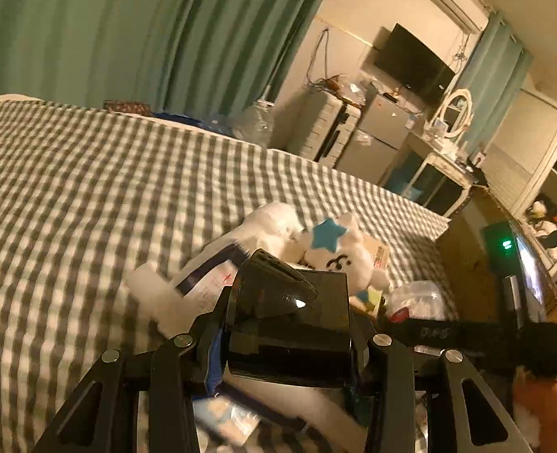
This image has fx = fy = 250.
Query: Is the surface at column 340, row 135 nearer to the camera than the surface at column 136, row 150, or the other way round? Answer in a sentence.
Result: For the surface at column 136, row 150 versus the surface at column 340, row 135, closer to the camera is the surface at column 136, row 150.
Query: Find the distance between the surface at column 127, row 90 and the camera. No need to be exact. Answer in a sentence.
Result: From the viewpoint of this photo, the surface at column 127, row 90 is 45 in away.
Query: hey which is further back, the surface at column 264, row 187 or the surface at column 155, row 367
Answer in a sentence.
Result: Of the surface at column 264, row 187 and the surface at column 155, row 367, the one sitting further away is the surface at column 264, row 187.
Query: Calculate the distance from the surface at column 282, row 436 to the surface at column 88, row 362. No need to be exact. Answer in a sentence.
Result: Measured point to point, the surface at column 282, row 436 and the surface at column 88, row 362 are 5 in apart.
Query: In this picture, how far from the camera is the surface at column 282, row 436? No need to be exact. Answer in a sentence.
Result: The distance between the lens and the surface at column 282, row 436 is 5 in.
